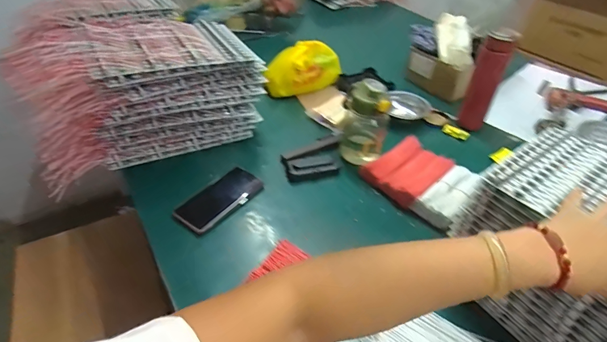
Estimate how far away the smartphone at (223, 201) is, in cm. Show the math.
Opposite edges: (183, 225), (253, 174)
Actual span across the view ≈ 16.0 cm
Apparent span = √((253 − 183)² + (225 − 174)²) = 87 px
Focal length ≈ 360 px
Distance = focal length × actual span ÷ apparent span = 360 × 16.0 ÷ 87 = 66.2 cm
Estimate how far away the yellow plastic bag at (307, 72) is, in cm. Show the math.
Opposite edges: (264, 72), (341, 71)
Actual span across the view ≈ 20.6 cm
Apparent span = √((341 − 264)² + (72 − 71)²) = 77 px
Distance = focal length × actual span ÷ apparent span = 360 × 20.6 ÷ 77 = 96.3 cm
